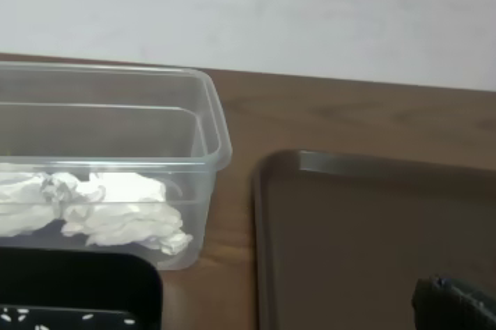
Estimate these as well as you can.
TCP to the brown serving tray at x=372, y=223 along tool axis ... 9.3 inches.
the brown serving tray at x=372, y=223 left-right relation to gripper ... Right.
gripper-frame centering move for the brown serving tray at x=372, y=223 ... Right by 5.7 inches, down by 6.1 inches.
